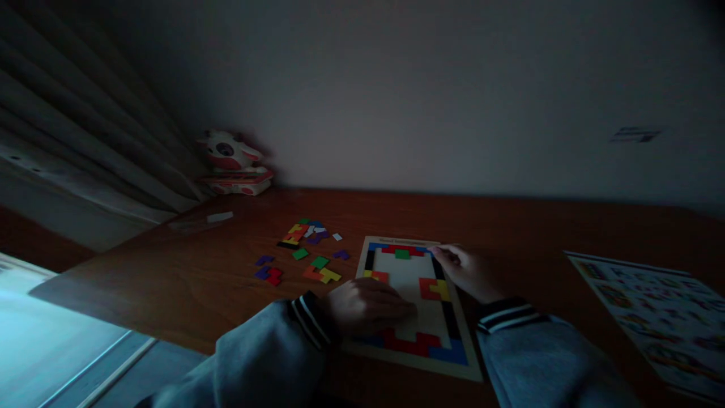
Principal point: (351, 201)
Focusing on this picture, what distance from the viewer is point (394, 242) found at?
0.418 m

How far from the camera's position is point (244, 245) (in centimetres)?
45.1

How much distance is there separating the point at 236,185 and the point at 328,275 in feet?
1.905

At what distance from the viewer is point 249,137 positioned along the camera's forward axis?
0.629 metres

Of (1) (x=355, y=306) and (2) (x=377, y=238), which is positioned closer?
(1) (x=355, y=306)

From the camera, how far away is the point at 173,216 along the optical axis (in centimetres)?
59.6

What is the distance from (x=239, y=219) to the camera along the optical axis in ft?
1.836

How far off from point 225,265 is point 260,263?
0.084 m

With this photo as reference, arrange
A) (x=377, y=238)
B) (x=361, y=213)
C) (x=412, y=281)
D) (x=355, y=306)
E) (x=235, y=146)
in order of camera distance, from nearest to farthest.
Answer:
(x=355, y=306) → (x=412, y=281) → (x=377, y=238) → (x=361, y=213) → (x=235, y=146)

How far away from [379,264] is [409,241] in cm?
10.8

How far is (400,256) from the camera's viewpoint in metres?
0.381

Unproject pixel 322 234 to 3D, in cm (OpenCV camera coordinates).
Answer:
(-7.7, 11.8, 46.9)

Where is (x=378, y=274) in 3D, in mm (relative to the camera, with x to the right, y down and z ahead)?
(54, 188, 343)

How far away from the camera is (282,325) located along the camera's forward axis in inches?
8.34

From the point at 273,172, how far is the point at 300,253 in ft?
1.615

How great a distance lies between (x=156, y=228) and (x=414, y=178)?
0.937m

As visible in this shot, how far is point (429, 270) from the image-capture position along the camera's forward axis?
0.347m

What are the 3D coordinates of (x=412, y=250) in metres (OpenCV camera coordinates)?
(0.139, 0.144, 0.393)

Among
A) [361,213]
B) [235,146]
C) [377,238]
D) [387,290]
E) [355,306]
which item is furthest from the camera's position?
[235,146]

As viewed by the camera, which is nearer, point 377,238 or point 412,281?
point 412,281

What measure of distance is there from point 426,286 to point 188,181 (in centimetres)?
83.1

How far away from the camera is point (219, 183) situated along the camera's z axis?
2.241 feet
